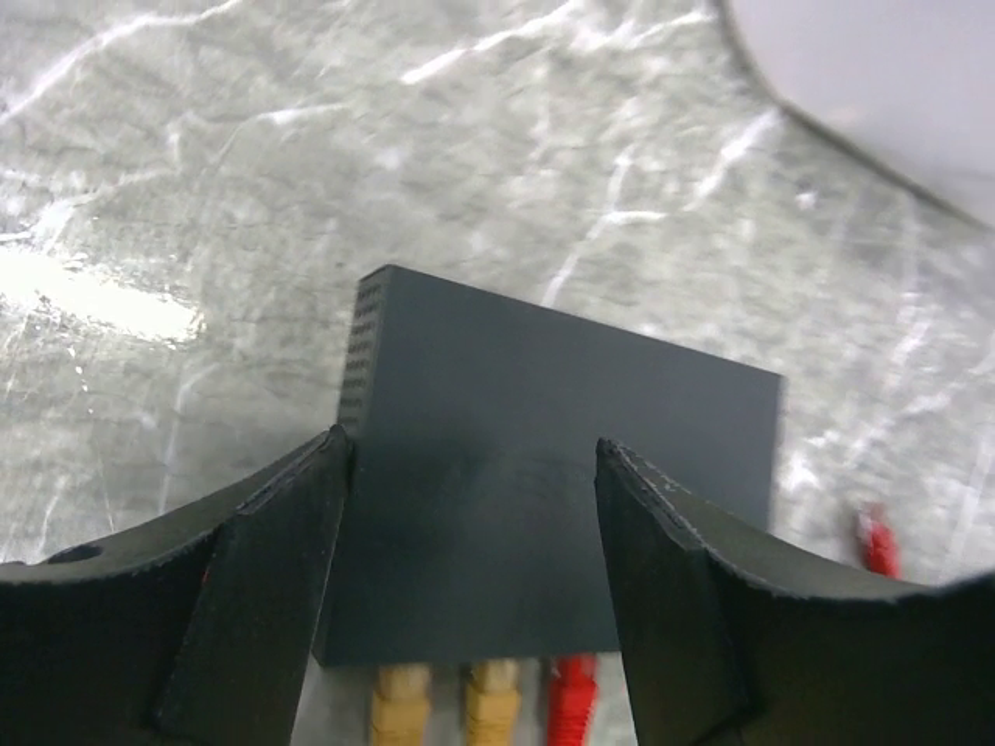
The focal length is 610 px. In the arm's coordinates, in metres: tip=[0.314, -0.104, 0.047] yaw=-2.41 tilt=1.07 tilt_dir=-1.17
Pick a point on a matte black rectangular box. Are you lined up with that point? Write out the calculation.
Matte black rectangular box: at (478, 403)
Spot straight below the gripper: (450, 448)
Error right in the image ≈ 0.007 m
Error up in the image ≈ 0.012 m
Image right, in the arm's axes = (cos(yaw), sin(yaw)) = (cos(-2.41), sin(-2.41)) = (-0.744, -0.668)
Image up, in the arm's axes = (-sin(yaw), cos(yaw)) = (0.668, -0.744)
Move = error right · image right + error up · image up = 0.007 · (-0.744, -0.668) + 0.012 · (0.668, -0.744) = (0.003, -0.014) m
Goal = tip + move = (0.314, -0.104) + (0.003, -0.014) = (0.317, -0.118) m
Length of the move = √(0.003² + (-0.014)²) = 0.014 m
Lined up (within 0.02 m)? 0.014 < 0.02, so yes
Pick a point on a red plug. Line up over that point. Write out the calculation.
Red plug: at (571, 684)
Spot straight below the gripper: (450, 448)
Error right in the image ≈ 0.048 m
Error up in the image ≈ -0.072 m
Image right, in the arm's axes = (cos(yaw), sin(yaw)) = (cos(-2.41), sin(-2.41)) = (-0.744, -0.668)
Image up, in the arm's axes = (-sin(yaw), cos(yaw)) = (0.668, -0.744)
Move = error right · image right + error up · image up = 0.048 · (-0.744, -0.668) + (-0.072) · (0.668, -0.744) = (-0.084, 0.022) m
Goal = tip + move = (0.314, -0.104) + (-0.084, 0.022) = (0.230, -0.082) m
Length of the move = √((-0.084)² + 0.022²) = 0.087 m
Lined up to begin with (within 0.02 m)? 0.087 ≥ 0.02, so no
